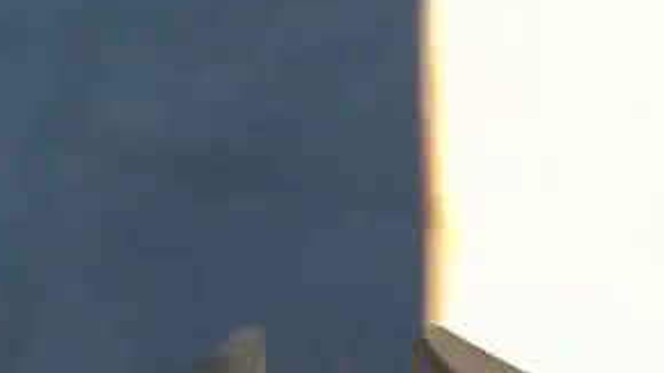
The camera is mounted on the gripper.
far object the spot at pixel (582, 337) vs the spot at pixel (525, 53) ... spot at pixel (525, 53)
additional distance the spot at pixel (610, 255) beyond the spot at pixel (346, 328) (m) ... 0.04
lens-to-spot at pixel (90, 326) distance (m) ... 0.20
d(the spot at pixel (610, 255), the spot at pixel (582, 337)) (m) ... 0.03
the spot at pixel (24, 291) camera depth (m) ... 0.20
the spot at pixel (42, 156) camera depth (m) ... 0.21
